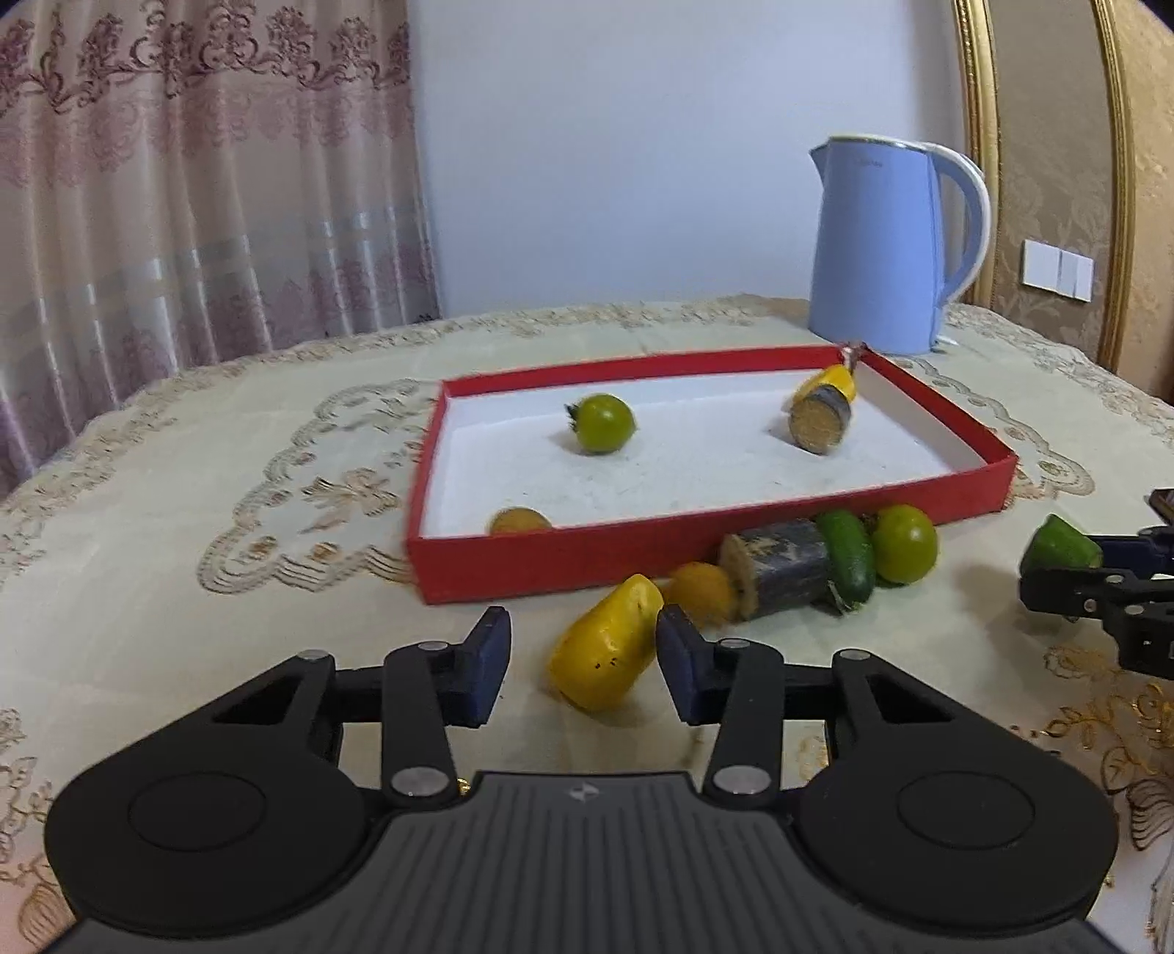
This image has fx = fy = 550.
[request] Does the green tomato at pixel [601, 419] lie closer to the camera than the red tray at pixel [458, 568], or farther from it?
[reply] farther
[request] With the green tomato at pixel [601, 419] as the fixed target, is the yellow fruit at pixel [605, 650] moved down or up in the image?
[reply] up
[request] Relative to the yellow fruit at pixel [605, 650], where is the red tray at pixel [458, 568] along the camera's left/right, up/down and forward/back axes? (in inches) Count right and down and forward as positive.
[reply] [-2.2, -0.5, +2.5]
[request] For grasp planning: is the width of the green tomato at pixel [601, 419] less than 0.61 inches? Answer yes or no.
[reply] no
